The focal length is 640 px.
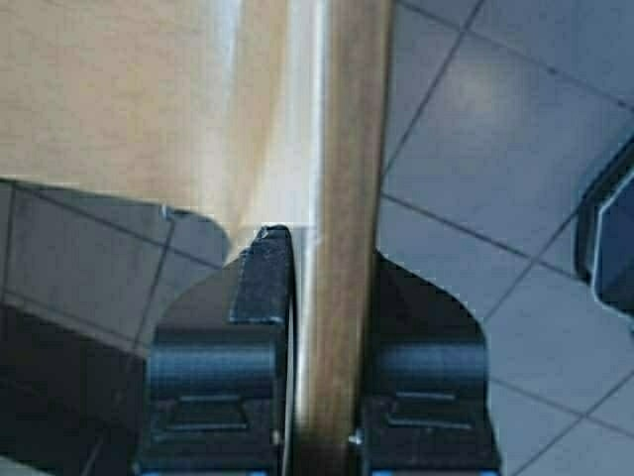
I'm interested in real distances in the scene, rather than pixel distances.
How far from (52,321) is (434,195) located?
817mm

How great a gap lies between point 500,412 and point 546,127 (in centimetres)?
65.6

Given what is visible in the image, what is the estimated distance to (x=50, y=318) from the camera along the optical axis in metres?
1.292

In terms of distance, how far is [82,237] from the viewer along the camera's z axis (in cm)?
116.2

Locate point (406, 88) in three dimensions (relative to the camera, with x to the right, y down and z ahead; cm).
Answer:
(9.5, -19.6, 95.3)

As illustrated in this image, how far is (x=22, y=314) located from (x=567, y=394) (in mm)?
1113

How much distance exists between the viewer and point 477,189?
1.043 metres

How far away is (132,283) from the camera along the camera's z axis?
1.218 metres

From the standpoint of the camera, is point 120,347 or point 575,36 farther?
point 120,347

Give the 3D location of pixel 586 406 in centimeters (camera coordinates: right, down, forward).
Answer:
(50.0, 38.0, 130.3)

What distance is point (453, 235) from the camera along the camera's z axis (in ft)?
3.607

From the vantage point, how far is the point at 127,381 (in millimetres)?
1390

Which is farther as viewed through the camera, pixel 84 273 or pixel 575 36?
pixel 84 273

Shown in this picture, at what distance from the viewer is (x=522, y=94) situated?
94.7cm

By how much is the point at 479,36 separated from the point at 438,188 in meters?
0.257

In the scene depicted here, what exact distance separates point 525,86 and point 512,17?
106mm

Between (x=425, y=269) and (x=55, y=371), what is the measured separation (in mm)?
844

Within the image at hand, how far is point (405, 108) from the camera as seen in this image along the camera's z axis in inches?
38.27

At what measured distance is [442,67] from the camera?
932 mm

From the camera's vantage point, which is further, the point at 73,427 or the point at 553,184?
the point at 73,427

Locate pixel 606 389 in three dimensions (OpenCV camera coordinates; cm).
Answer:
(52.9, 33.9, 127.7)
